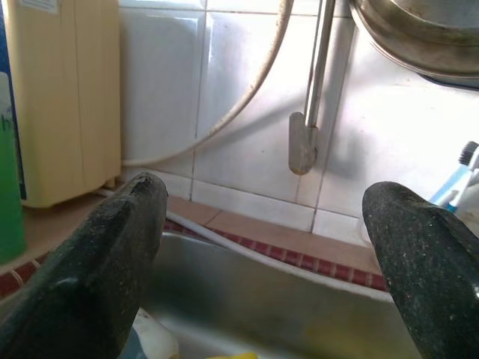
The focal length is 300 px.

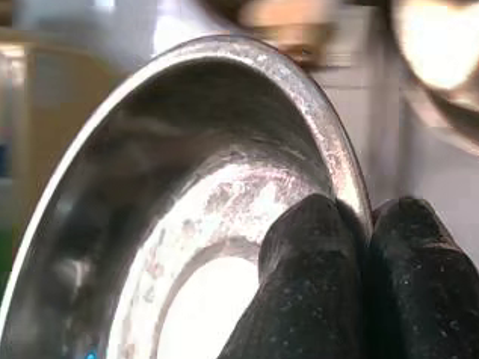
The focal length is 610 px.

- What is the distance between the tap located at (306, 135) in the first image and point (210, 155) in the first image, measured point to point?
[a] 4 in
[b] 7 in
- [b]
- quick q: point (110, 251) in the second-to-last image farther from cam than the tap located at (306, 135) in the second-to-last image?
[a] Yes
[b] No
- [b]
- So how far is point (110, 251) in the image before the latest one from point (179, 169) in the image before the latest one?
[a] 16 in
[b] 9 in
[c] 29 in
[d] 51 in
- [a]
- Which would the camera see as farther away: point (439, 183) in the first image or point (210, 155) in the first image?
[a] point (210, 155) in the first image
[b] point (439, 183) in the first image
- [a]
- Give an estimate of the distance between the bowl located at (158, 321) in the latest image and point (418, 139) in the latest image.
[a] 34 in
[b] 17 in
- [b]
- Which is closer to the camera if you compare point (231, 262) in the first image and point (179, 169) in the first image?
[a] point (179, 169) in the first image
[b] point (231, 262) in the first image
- [b]
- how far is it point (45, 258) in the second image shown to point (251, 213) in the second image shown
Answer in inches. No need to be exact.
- 3 in
